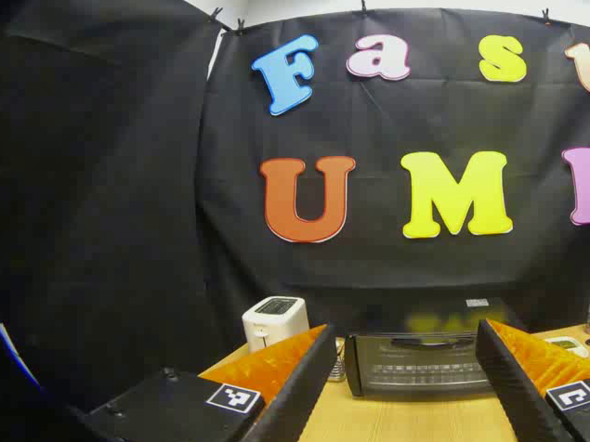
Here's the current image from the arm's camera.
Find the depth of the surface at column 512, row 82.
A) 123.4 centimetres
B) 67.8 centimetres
B
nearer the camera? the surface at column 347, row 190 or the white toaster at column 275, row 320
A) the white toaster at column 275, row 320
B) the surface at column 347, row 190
A
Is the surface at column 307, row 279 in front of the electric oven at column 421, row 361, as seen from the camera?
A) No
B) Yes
A
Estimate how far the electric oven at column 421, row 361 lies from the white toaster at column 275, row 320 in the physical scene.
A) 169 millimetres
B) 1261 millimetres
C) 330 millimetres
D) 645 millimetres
C
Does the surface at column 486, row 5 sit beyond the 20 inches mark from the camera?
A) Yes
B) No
A
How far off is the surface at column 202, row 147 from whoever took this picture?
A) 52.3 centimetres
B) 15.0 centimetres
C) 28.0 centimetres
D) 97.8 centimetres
D
